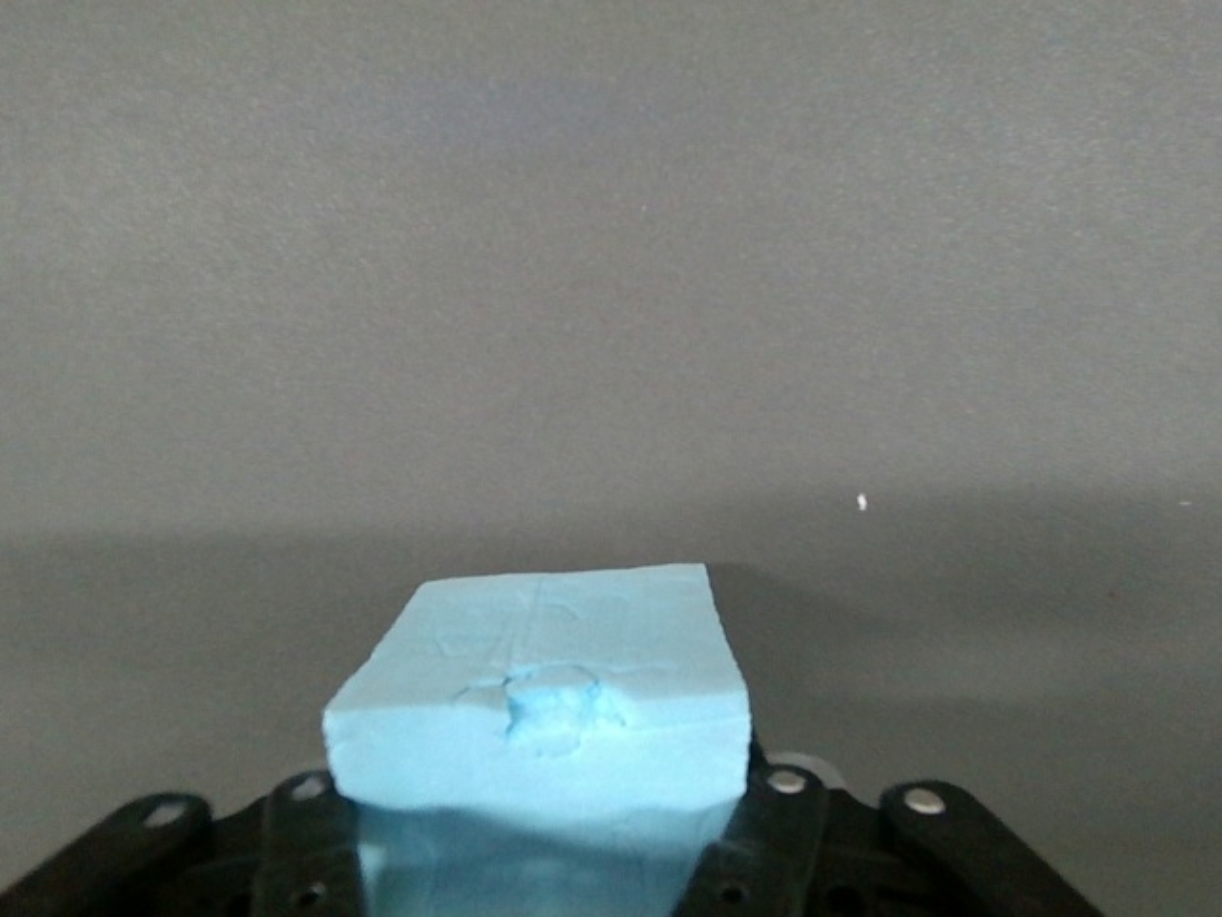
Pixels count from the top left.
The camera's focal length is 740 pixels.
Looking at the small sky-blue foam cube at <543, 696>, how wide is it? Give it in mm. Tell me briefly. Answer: To grasp the small sky-blue foam cube at <543, 696>, the gripper must open about 60 millimetres.
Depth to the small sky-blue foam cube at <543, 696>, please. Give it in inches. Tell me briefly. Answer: The small sky-blue foam cube at <543, 696> has a depth from the camera of 4.1 inches.
